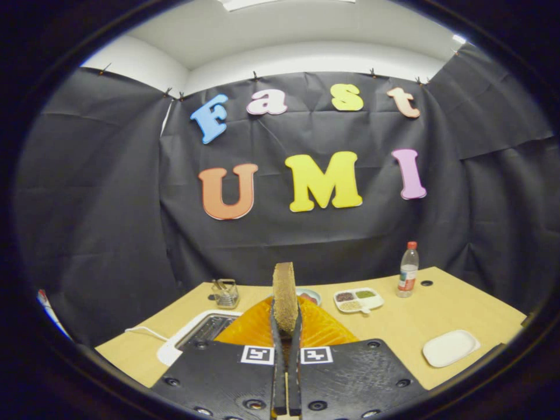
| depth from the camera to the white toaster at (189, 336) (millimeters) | 221 |
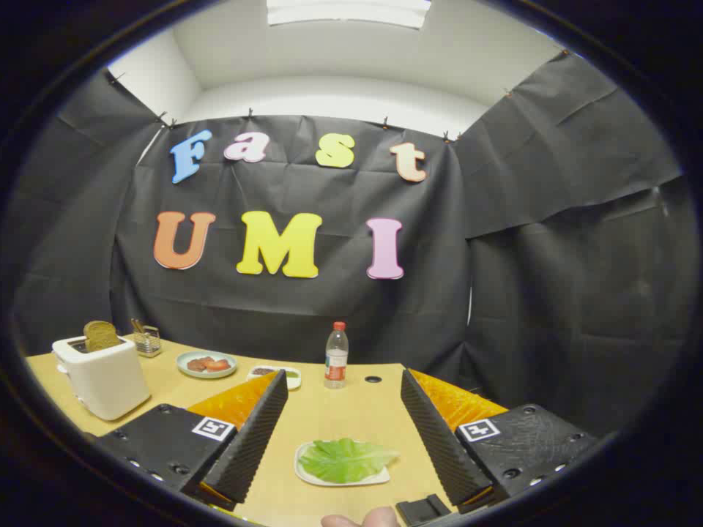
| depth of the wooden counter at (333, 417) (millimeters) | 433 |
